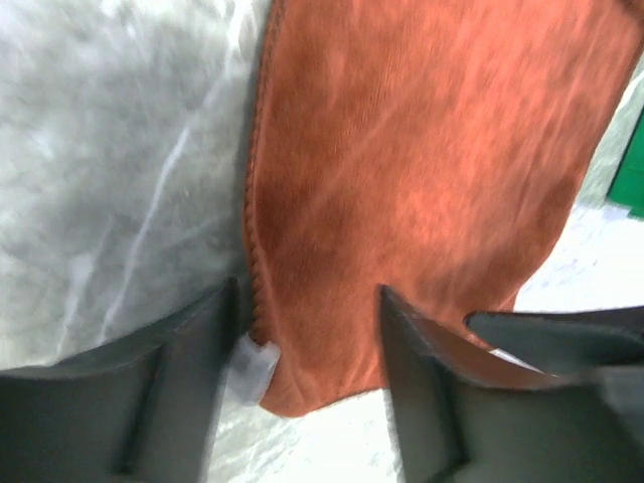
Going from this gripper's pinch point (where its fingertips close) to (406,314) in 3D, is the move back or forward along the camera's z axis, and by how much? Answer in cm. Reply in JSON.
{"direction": "back", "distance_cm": 4.0}

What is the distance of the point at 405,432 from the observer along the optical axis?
0.10 m

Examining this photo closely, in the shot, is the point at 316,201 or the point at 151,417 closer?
the point at 151,417

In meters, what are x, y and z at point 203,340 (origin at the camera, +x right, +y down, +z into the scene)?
(-0.032, 0.027, 0.109)

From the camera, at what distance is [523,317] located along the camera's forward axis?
0.18 meters

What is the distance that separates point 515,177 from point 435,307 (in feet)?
0.33

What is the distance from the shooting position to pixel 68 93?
103 millimetres

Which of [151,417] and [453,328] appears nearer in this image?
[151,417]

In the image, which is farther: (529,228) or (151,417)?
(529,228)

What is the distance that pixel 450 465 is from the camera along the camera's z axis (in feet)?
0.23

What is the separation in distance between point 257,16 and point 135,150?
57 mm

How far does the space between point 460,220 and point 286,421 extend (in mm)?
149

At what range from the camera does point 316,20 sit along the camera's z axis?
13.5cm

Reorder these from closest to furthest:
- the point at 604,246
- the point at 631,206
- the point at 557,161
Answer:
1. the point at 557,161
2. the point at 631,206
3. the point at 604,246

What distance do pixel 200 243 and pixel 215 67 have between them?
0.192ft

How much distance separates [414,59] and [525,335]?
5.42 inches

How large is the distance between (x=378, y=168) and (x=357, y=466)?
0.690 feet

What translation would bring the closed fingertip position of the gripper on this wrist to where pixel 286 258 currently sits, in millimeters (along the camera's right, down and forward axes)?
(-8, -12, 13)

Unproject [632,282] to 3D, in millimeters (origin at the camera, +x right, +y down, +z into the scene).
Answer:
(454, 56, 567)

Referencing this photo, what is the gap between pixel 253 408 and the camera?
187mm

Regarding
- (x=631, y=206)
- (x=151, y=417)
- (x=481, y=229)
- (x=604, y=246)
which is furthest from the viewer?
(x=604, y=246)

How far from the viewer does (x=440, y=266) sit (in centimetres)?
23.6

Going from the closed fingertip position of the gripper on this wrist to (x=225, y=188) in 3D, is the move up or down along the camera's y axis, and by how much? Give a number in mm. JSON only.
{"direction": "up", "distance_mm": 37}

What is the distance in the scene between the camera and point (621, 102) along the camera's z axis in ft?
1.04

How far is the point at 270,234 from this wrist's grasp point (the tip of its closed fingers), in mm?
26

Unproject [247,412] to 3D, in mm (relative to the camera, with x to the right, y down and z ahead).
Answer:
(-35, 80, 186)

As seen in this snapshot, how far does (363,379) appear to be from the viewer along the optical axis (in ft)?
0.77
